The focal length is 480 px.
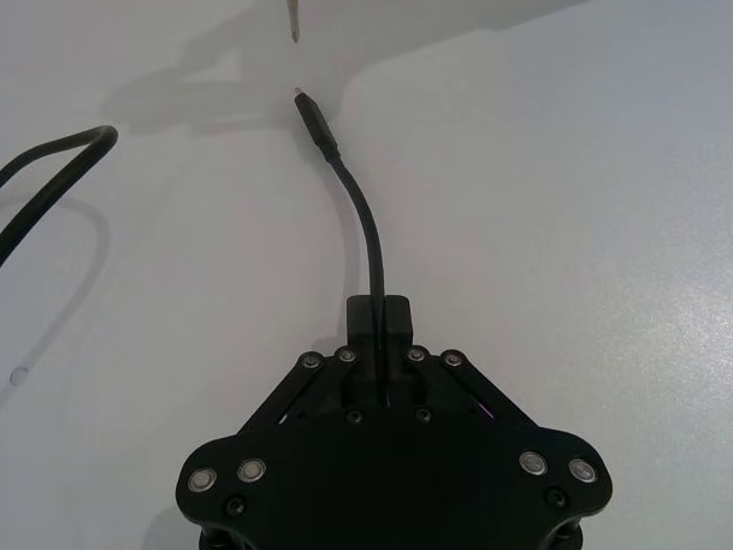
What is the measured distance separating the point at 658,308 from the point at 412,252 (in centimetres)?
11.0

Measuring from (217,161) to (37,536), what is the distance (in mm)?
185

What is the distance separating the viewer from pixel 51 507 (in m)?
0.187

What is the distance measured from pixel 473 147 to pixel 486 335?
0.336 ft

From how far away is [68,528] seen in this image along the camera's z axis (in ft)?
0.599

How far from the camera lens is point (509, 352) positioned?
20.0cm

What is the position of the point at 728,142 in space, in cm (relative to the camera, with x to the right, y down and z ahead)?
(18.3, -6.7, 23.6)

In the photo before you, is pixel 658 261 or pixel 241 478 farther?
pixel 658 261

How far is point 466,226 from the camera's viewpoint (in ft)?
0.748

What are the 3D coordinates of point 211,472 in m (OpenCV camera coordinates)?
(-0.035, 0.044, 0.106)

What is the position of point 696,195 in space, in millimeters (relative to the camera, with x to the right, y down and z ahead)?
(159, -38, 226)

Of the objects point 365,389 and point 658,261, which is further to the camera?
point 658,261

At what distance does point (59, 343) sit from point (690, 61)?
1.174 ft

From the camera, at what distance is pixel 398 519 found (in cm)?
9.5

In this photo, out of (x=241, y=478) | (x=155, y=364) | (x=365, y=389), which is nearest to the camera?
(x=241, y=478)

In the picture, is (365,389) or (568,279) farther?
(568,279)

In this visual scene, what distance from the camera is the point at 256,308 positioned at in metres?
0.219

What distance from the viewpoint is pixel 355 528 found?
93 mm

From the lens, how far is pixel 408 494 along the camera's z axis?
0.100 meters

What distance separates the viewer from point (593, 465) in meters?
0.108

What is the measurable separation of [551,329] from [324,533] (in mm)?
145

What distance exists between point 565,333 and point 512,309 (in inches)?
0.94

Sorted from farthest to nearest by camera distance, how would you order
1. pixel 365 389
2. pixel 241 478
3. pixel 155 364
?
1. pixel 155 364
2. pixel 365 389
3. pixel 241 478
